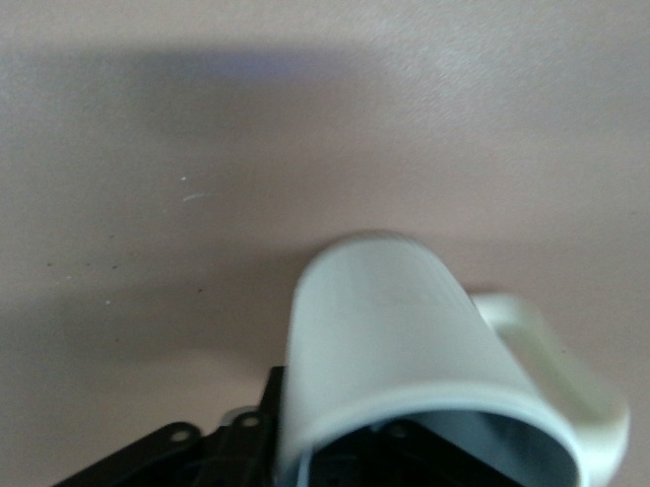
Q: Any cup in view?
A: Yes
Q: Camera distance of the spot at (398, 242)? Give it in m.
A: Close to 0.174 m.
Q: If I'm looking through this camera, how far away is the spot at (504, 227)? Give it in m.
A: Close to 0.174 m.
